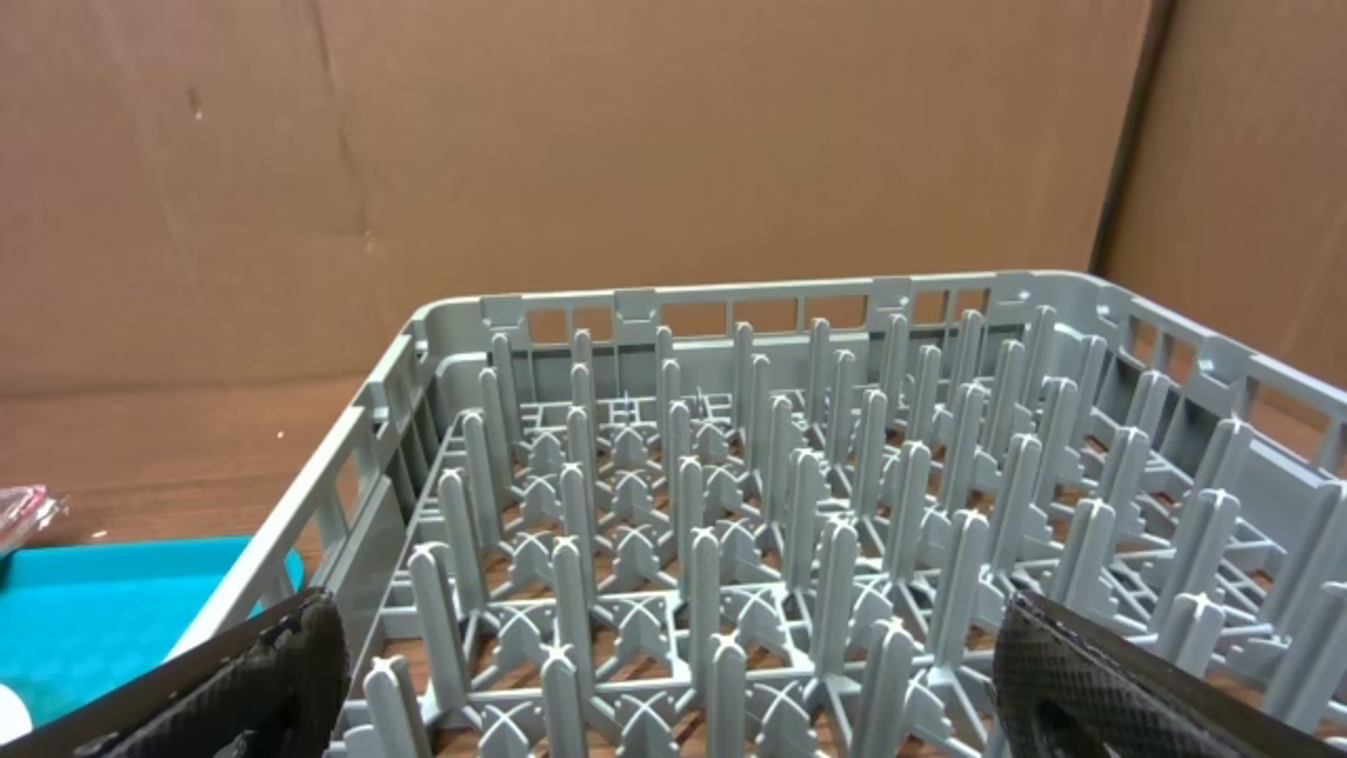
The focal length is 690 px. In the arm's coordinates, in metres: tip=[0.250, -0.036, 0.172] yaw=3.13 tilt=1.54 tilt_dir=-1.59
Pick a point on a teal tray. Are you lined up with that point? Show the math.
Teal tray: at (99, 601)
Going straight down, the gripper lands: below the picture
Gap right in the picture ~ -0.301 m
Gap up in the picture ~ 0.197 m
Picture right, in the arm's axes = (cos(yaw), sin(yaw)) = (cos(3.13), sin(3.13)) = (-1.000, 0.012)
Picture up, in the arm's axes = (-sin(yaw), cos(yaw)) = (-0.012, -1.000)
Move = gap right * picture right + gap up * picture up = -0.301 * (-1.000, 0.012) + 0.197 * (-0.012, -1.000) = (0.299, -0.201) m
Target = tip + move = (0.250, -0.036) + (0.299, -0.201) = (0.549, -0.237) m
Distance to move = sqrt(0.299**2 + (-0.201)**2) = 0.360 m
Lined up (within 0.02 m)? 0.360 >= 0.02, so no
